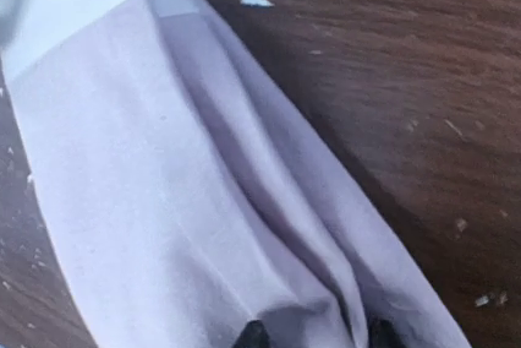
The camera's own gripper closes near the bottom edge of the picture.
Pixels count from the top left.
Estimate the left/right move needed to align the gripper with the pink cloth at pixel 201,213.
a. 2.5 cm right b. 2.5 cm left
b
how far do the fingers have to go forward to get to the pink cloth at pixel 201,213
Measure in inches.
0.3 in.
